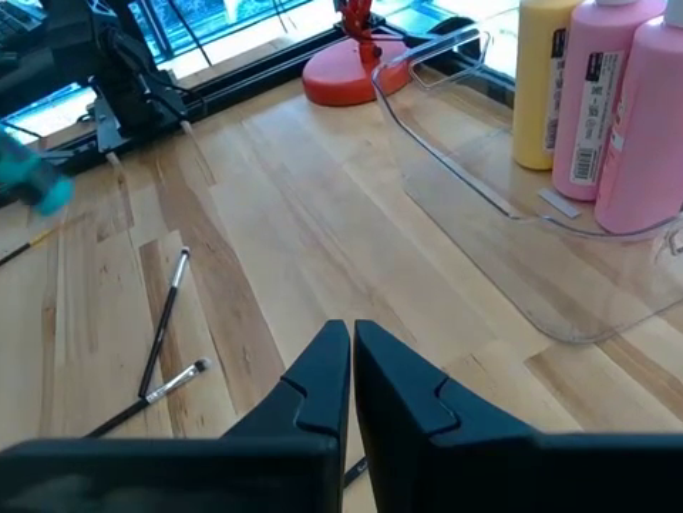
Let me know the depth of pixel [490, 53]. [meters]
0.537 meters
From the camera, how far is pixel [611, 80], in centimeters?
29.8 centimeters
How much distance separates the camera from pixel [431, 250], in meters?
0.375 meters
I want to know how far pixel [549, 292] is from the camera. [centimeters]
32.4 centimeters
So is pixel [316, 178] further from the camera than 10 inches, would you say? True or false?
True
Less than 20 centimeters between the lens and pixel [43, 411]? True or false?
False
